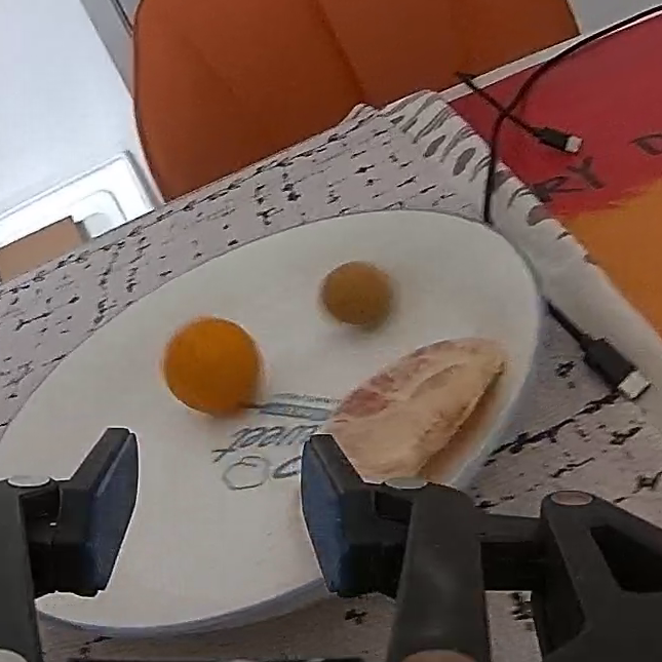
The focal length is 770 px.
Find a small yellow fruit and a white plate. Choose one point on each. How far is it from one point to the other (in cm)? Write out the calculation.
Small yellow fruit: at (213, 363), depth ~ 28.0 cm
White plate: at (213, 548), depth ~ 23.5 cm
Gap across the image ~ 5.5 cm
Depth gap = 28.0 - 23.5 = 4.5 cm
Total distance = sqrt(gap across the image**2 + depth gap**2) = sqrt(5.5**2 + 4.5**2) = 7.1 cm
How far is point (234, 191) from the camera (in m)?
0.54
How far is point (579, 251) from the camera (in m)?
0.27
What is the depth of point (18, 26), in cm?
168.7
